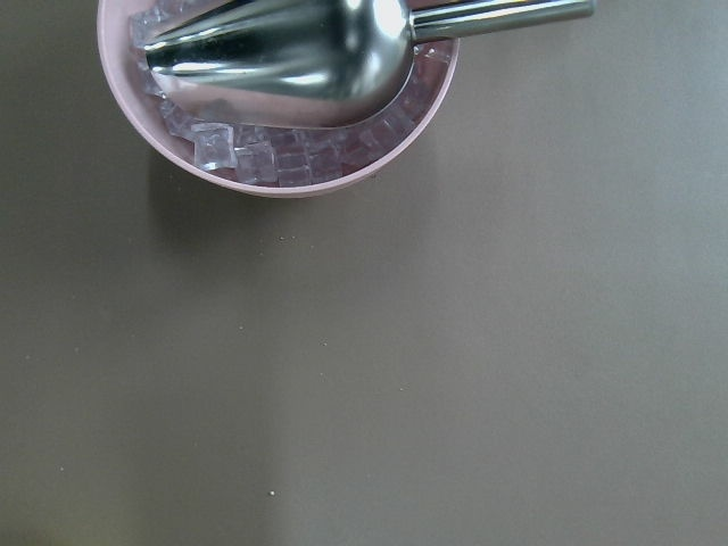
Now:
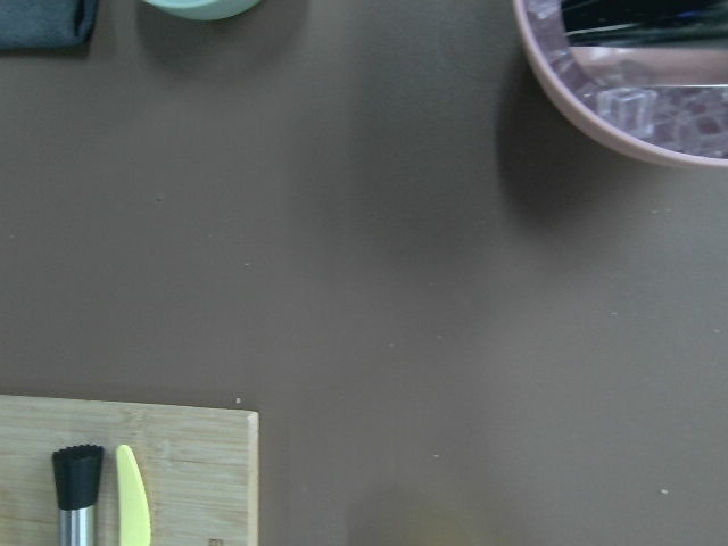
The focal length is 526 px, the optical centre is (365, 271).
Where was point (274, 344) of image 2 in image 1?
out of view
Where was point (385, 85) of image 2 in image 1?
[48, 104]
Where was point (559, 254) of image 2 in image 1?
[196, 272]
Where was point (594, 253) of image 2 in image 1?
[227, 272]
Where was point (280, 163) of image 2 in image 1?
out of view
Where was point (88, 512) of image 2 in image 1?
out of view
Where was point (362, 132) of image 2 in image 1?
[20, 145]
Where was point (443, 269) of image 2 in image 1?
[86, 281]
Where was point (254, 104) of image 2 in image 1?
out of view
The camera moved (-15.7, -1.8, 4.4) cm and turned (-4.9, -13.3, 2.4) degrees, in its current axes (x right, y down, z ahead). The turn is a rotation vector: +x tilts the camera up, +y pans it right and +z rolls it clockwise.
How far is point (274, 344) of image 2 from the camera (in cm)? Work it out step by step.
In image 1: out of view, so can't triangulate
Depth by eye ≈ 37.4 cm
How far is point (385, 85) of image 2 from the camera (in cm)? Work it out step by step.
In image 1: (48, 104)
Lens distortion: small
Corrected for the turn = (48, 104) rotated by (4.9, 13.3, -2.4) degrees = (183, 83)
Shift in x = 183 - 385 = -202 px
Pixels from centre = 183 - 365 = -182 px
Depth = (focal length * move right - pixels from centre * move ahead) / shift = (526 * (-15.7) - (-182) * 4.4) / (-202) = (-8258.2 - (-800.8)) / (-202) = -7457.4 / (-202) = 36.9 cm
